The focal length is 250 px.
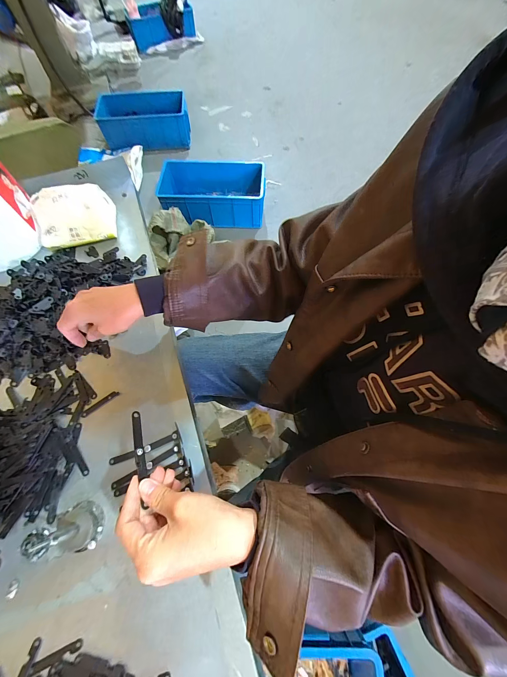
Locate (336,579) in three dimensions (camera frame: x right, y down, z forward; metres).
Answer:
(0.064, 0.186, 0.196)

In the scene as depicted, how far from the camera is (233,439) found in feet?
3.55

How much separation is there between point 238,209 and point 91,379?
4.437 feet

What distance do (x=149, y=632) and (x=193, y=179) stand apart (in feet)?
6.06

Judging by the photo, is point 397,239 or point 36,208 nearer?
point 397,239

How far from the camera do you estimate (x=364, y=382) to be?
9.49 inches

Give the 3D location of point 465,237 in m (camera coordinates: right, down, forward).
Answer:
(0.120, -0.057, 0.143)

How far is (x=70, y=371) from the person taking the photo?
0.37 m

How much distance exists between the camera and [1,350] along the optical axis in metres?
0.38

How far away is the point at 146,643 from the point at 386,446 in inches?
12.35

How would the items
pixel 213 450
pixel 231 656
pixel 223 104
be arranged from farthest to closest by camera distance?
pixel 223 104, pixel 213 450, pixel 231 656

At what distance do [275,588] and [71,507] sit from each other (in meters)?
0.26

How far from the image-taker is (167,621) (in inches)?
10.34

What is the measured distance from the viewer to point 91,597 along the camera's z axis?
0.27 meters

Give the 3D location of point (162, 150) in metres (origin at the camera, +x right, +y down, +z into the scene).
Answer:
(-0.673, -1.383, 1.872)

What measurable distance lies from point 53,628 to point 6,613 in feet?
0.17

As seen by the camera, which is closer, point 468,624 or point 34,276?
point 468,624

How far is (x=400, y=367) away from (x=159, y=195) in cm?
155.4

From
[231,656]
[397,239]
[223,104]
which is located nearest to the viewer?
[397,239]

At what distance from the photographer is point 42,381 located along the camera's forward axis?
36.3 cm

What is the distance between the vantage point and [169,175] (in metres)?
1.51

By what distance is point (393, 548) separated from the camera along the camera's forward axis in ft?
0.76

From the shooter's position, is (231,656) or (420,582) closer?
(420,582)
